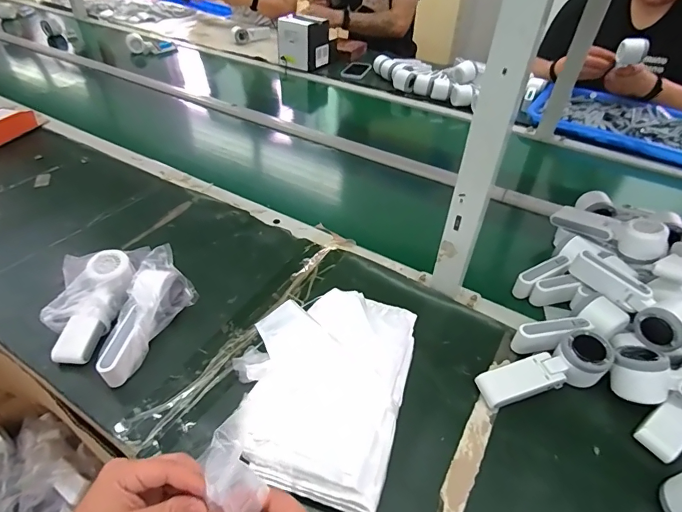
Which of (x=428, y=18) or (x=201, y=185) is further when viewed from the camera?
(x=428, y=18)

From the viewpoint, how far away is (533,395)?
49.9cm

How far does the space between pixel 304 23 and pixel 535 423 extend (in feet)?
4.207

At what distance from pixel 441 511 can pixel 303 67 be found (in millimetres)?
1326

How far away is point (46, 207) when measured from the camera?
77.6 cm

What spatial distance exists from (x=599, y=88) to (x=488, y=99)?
105.5 cm

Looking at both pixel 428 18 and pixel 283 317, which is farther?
pixel 428 18

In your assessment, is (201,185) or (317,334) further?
(201,185)

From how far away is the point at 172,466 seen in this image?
0.321 m

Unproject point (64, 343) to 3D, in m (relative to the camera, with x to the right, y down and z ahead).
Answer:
(-0.350, 0.111, 0.519)

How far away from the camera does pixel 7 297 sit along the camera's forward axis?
610mm

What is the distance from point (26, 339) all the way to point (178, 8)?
6.144 ft

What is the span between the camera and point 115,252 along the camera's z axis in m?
0.600

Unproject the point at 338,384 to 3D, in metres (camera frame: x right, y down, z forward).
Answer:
(-0.003, 0.144, 0.461)

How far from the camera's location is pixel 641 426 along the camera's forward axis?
473 mm

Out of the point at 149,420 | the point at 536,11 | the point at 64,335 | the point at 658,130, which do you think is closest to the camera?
the point at 536,11

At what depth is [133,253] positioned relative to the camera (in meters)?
0.621

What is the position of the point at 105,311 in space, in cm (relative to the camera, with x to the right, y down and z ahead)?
(-31.6, 7.5, 55.1)

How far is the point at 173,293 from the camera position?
22.71 inches

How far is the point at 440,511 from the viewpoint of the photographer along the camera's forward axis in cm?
41.7

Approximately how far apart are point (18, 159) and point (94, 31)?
1.278 meters

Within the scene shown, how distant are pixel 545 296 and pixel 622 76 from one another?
87.1cm

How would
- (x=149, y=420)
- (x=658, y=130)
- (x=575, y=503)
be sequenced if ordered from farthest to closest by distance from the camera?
(x=658, y=130), (x=149, y=420), (x=575, y=503)
